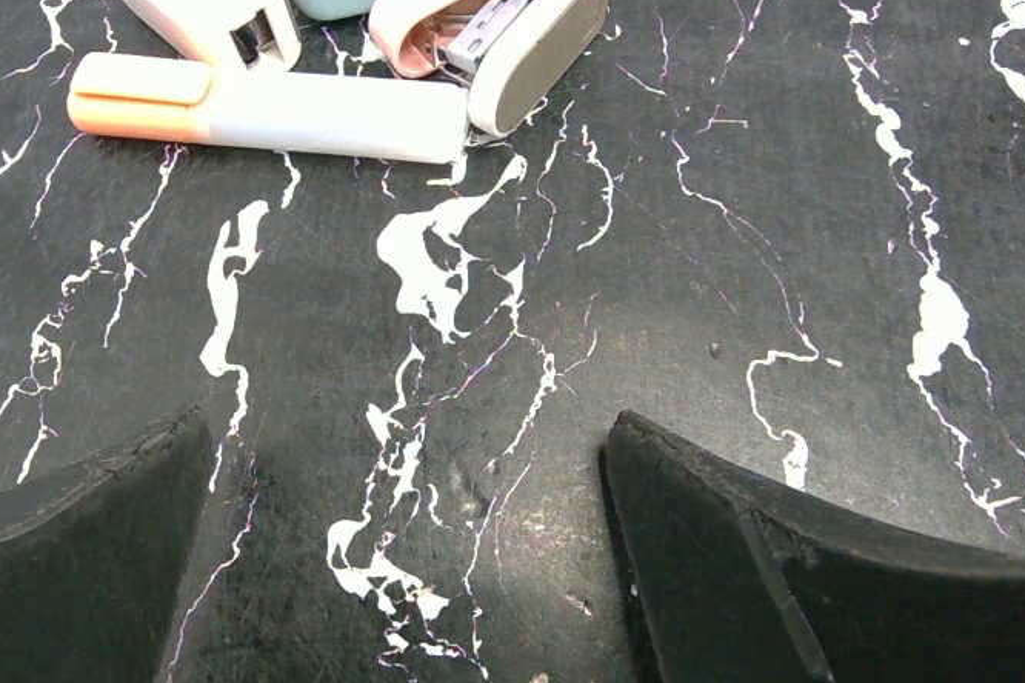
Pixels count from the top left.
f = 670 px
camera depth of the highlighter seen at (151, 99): 19 centimeters
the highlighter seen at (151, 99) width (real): 2 centimeters
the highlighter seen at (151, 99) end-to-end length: 11 centimeters
